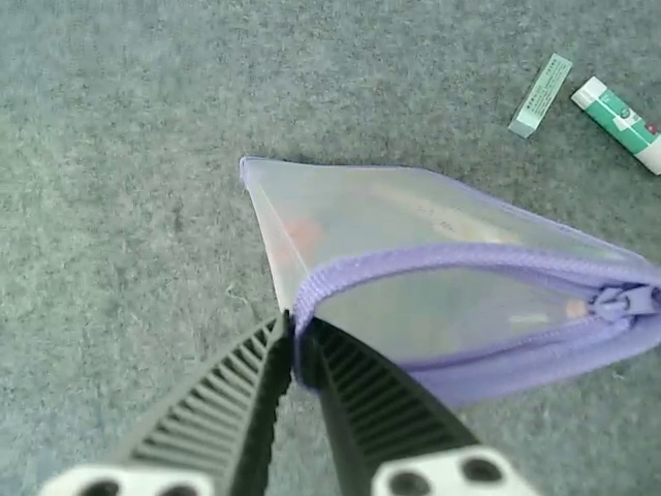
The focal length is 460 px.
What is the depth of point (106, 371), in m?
0.297
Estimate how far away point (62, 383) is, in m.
0.295
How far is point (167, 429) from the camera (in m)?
0.085
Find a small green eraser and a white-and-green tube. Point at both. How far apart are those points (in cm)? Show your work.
Small green eraser: at (541, 95), depth ≈ 33.3 cm
White-and-green tube: at (620, 109), depth ≈ 32.8 cm
Difference across the image ≈ 5.4 cm
Depth difference = 33.3 − 32.8 = 0.5 cm
Straight-line distance = √(difference across the image² + depth difference²) = √(5.4² + 0.5²) = 5.4 cm
